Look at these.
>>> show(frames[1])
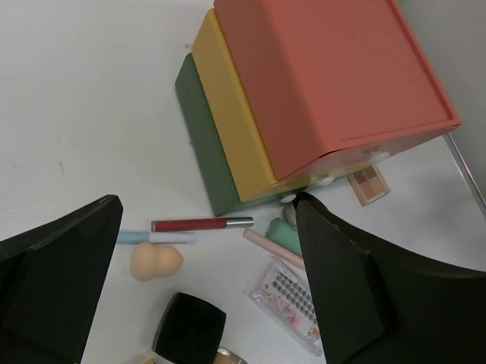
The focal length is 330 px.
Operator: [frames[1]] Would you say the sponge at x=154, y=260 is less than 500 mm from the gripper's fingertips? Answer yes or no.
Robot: yes
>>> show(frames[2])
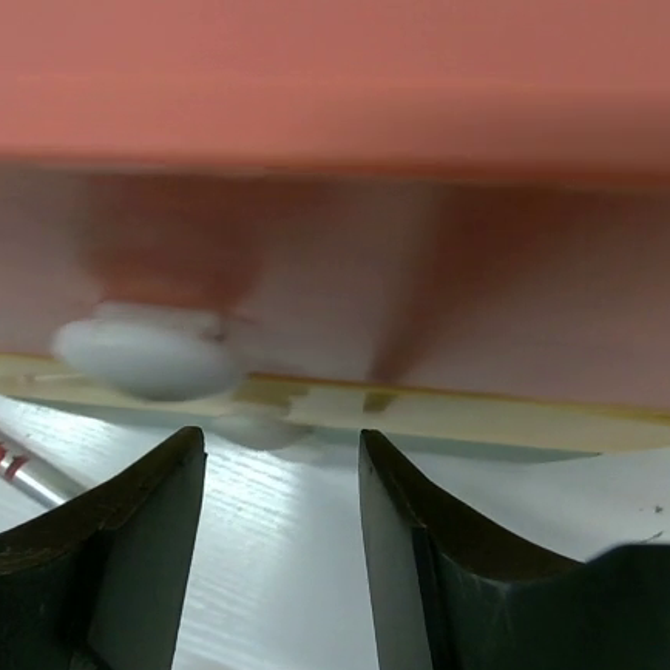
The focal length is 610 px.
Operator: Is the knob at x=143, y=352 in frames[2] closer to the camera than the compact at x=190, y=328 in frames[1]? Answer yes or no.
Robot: yes
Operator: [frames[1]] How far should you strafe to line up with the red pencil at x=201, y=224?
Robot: 17 mm left
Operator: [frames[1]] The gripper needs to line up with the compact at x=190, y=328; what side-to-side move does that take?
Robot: 25 mm left
